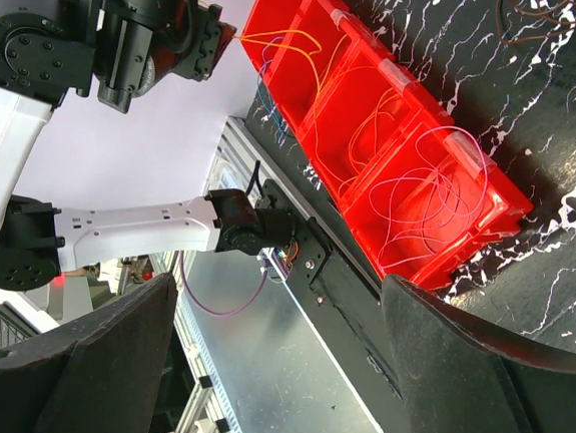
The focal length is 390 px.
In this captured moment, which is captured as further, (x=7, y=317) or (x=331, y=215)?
(x=7, y=317)

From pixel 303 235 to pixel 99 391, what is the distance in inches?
20.92

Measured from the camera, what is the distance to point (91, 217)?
46.8cm

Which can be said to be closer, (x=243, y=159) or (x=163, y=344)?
(x=163, y=344)

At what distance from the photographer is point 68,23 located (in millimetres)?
288

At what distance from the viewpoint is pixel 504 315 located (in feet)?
1.24

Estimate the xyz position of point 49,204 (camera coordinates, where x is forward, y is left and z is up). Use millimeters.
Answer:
(454, 280, 14)

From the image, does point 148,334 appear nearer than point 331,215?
Yes

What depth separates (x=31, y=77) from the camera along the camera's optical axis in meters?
0.29

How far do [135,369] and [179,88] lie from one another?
2.344 ft

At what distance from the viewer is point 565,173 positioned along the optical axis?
339 mm

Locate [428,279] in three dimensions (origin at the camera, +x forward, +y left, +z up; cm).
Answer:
(36.3, -13.0, -5.8)

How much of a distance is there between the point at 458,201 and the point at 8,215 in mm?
480

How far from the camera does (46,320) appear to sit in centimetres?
68.5

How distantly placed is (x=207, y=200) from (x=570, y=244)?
0.42 meters

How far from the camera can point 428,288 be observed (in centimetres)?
38.6

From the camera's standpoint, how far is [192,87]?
752 millimetres
